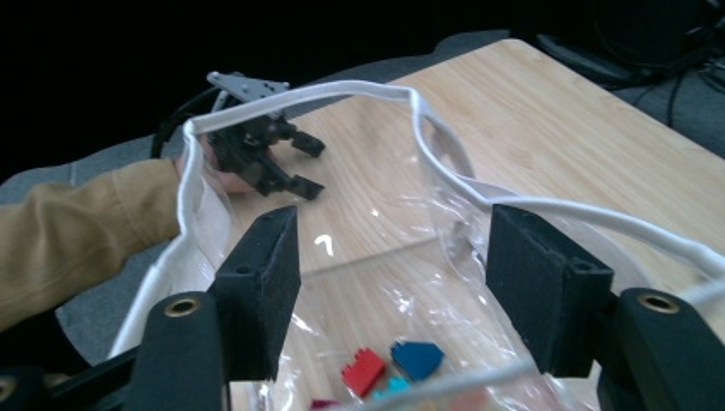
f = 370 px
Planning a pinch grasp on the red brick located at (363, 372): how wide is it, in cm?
Roughly 3.3 cm.

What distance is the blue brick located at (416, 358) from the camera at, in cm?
Looks like 28.7 cm.

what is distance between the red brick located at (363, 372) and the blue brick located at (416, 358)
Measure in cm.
4.3 cm

